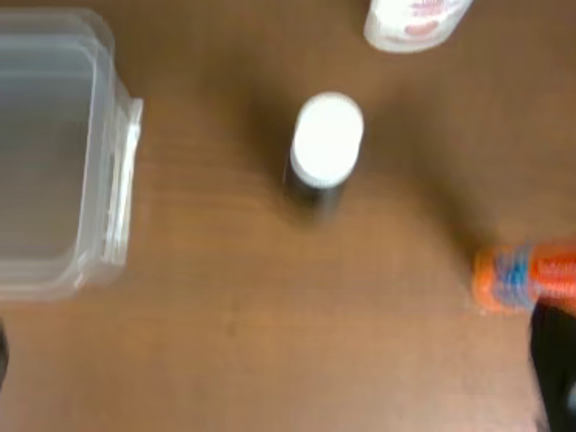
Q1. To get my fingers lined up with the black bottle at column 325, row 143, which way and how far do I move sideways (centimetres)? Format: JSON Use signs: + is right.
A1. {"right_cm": 3.4}

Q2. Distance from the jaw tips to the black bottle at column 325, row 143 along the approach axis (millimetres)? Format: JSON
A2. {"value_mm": 134}

